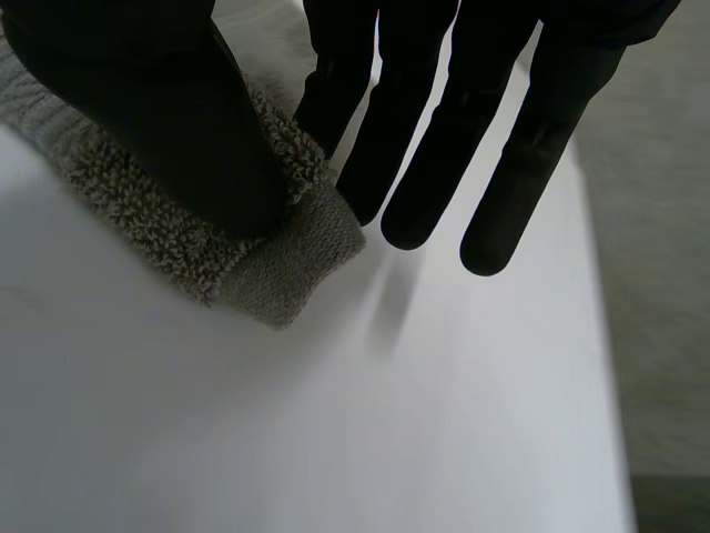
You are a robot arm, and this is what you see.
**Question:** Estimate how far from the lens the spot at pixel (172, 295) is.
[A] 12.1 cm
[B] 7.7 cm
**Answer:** [A] 12.1 cm

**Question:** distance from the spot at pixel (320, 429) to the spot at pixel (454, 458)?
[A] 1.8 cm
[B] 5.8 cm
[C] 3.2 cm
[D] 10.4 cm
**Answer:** [B] 5.8 cm

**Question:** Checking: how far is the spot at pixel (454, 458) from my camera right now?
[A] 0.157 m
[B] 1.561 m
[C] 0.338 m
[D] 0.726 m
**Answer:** [A] 0.157 m

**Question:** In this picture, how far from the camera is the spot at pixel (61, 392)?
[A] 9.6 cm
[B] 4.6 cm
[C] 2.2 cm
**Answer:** [A] 9.6 cm

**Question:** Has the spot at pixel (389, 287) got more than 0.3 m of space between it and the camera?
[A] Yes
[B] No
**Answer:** [B] No

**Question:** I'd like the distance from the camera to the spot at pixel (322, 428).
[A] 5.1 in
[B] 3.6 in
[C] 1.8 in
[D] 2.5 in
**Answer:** [A] 5.1 in

